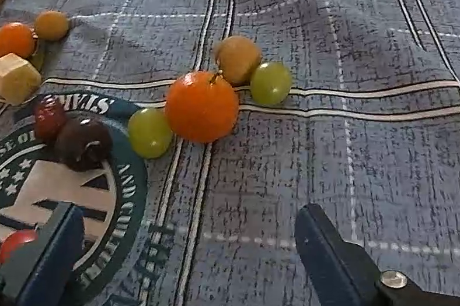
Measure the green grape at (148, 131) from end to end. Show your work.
Real size ≈ 2.5 cm
Endpoints: (139, 110), (159, 156)
Apparent size = √((159 - 139)² + (156 - 110)²) = 50 px
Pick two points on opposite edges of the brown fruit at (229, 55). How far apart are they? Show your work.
Real size ≈ 2.4 cm
Endpoints: (216, 47), (253, 70)
Apparent size = √((253 - 216)² + (70 - 47)²) = 44 px
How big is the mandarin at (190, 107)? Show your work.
Real size ≈ 3.6 cm
Endpoints: (164, 107), (238, 107)
Apparent size = 238 - 164 = 74 px
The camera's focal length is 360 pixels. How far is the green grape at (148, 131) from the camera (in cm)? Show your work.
Distance from the camera = focal length · real size / apparent size = 360 · 2.5 / 50 = 18.0 cm
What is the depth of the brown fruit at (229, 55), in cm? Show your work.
Distance from the camera = focal length · real size / apparent size = 360 · 2.4 / 44 = 19.6 cm
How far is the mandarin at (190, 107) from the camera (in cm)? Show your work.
Distance from the camera = focal length · real size / apparent size = 360 · 3.6 / 74 = 17.5 cm
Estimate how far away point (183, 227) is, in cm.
15.8
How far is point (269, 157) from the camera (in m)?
0.172
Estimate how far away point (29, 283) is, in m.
0.072
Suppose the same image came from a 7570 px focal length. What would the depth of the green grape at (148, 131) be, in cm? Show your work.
Distance from the camera = focal length · real size / apparent size = 7570 · 2.5 / 50 = 378.5 cm
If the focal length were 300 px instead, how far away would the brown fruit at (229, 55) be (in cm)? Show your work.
Distance from the camera = focal length · real size / apparent size = 300 · 2.4 / 44 = 16.4 cm
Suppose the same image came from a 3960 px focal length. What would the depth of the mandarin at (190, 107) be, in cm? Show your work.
Distance from the camera = focal length · real size / apparent size = 3960 · 3.6 / 74 = 192.6 cm
